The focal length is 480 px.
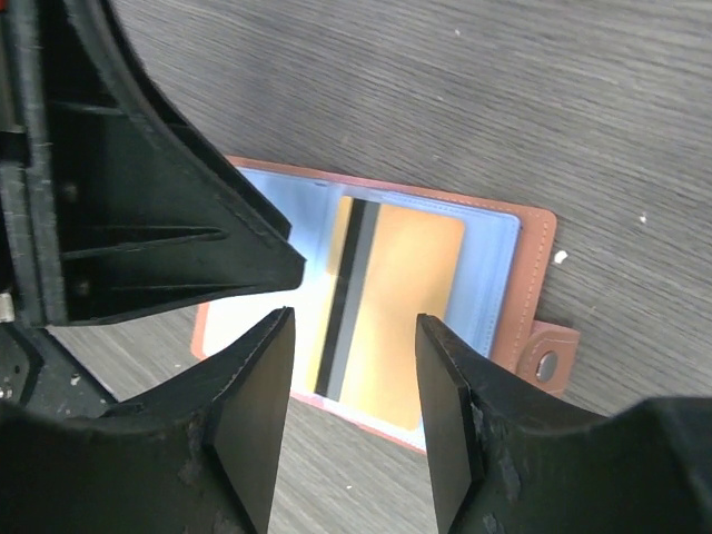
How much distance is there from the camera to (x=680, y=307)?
15.6 centimetres

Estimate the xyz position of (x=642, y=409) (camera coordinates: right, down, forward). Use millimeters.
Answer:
(21, 11, 35)

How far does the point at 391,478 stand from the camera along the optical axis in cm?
20.6

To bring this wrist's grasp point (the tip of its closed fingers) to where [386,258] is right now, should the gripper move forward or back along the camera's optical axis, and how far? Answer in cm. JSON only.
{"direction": "forward", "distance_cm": 4.3}

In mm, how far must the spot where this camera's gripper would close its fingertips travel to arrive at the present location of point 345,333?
56

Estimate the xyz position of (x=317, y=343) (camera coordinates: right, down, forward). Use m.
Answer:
(-0.017, 0.033, 0.210)

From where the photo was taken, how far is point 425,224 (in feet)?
0.60

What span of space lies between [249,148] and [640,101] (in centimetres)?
16.7

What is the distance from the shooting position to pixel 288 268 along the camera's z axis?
0.18m

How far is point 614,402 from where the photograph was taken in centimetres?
16.6

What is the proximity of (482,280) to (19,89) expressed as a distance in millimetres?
147

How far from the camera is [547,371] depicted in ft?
0.56

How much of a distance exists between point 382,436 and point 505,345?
0.218 feet

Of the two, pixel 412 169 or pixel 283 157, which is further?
pixel 283 157

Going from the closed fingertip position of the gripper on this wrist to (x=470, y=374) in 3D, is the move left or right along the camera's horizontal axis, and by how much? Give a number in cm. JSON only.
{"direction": "right", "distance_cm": 2.4}

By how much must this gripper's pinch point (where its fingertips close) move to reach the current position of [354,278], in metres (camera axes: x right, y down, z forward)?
(0.001, -0.012, 0.052)

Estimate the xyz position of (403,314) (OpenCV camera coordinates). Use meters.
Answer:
(0.019, 0.019, 0.191)

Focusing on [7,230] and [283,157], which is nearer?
[7,230]

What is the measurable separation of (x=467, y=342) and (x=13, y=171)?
14.7cm

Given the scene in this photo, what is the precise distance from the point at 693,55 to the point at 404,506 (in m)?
0.20

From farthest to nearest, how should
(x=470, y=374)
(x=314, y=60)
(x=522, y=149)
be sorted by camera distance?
(x=314, y=60) → (x=522, y=149) → (x=470, y=374)

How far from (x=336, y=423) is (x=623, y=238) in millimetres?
141

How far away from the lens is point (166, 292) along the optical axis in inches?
6.25

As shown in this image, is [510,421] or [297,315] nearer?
[510,421]

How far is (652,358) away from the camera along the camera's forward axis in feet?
0.53

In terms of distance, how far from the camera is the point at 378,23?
0.668ft

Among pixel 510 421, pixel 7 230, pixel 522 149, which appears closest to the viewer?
pixel 510 421
